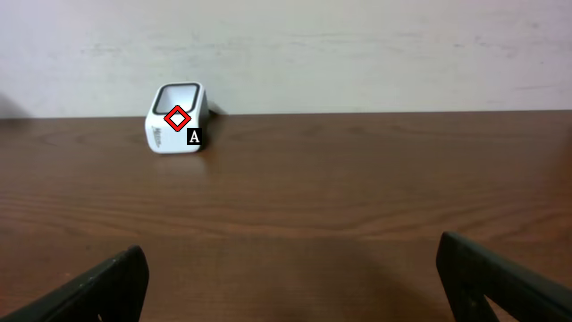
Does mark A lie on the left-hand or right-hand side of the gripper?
left
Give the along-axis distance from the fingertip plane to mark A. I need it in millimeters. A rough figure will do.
371 millimetres
